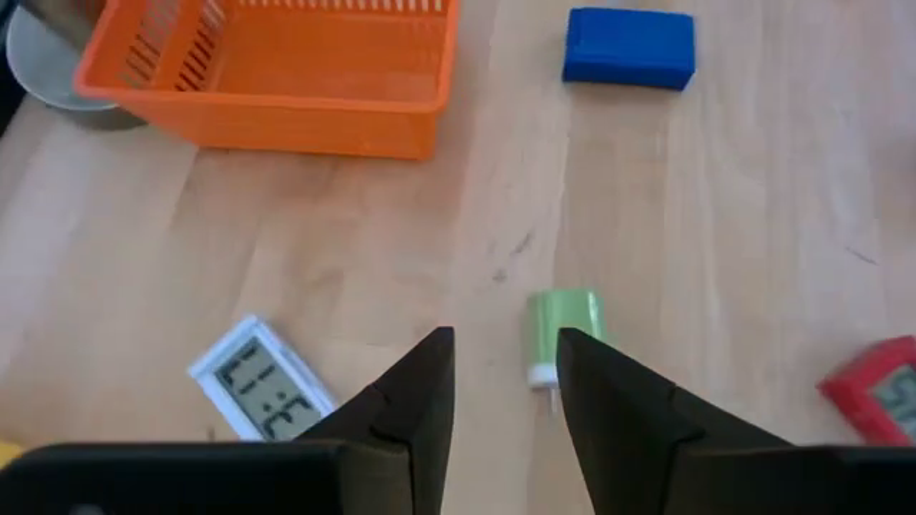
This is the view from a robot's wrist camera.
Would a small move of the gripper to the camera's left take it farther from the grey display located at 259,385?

no

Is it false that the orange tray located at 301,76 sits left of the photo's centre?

no

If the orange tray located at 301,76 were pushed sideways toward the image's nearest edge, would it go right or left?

left

